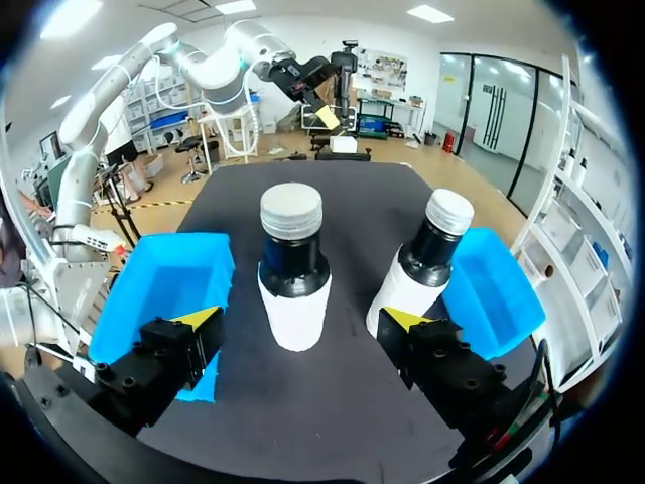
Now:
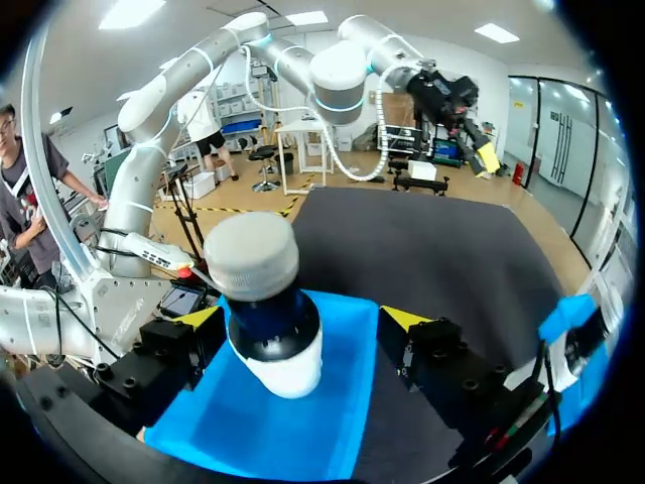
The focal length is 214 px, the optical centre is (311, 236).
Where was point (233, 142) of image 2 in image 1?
[161, 137]
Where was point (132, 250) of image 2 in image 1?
[79, 239]
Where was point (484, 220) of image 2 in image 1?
[371, 175]
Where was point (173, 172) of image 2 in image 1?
[106, 174]
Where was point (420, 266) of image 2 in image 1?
hidden
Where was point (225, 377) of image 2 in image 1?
[143, 310]
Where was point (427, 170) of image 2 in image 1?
[348, 144]
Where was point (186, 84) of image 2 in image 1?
[111, 96]
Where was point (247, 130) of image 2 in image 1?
[174, 123]
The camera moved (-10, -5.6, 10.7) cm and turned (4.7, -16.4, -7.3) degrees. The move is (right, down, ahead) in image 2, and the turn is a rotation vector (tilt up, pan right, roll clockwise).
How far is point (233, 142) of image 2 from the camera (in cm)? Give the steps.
Same point in image 1: (161, 137)
Lens distortion: too large to triangulate
Depth by eye: about 374.6 cm
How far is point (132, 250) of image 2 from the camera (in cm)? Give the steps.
Same point in image 1: (79, 239)
Lens distortion: too large to triangulate
Depth by eye: about 31.1 cm
